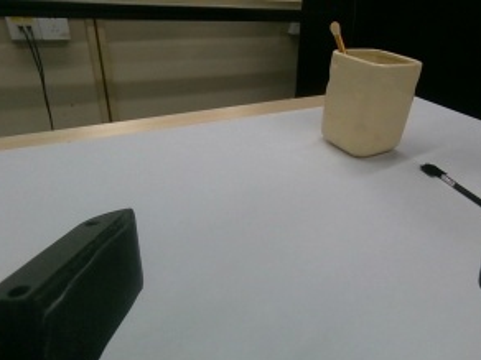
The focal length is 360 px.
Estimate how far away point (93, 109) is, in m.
1.41
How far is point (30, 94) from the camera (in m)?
1.24
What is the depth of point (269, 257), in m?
0.27
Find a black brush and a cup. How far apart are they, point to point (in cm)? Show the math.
Black brush: at (458, 188), depth ~ 38.7 cm
Cup: at (369, 101), depth ~ 38.9 cm
Difference across the image ~ 13.5 cm
Depth difference = 38.9 - 38.7 = 0.2 cm
Total distance = sqrt(difference across the image**2 + depth difference**2) = sqrt(13.5**2 + 0.2**2) = 13.5 cm
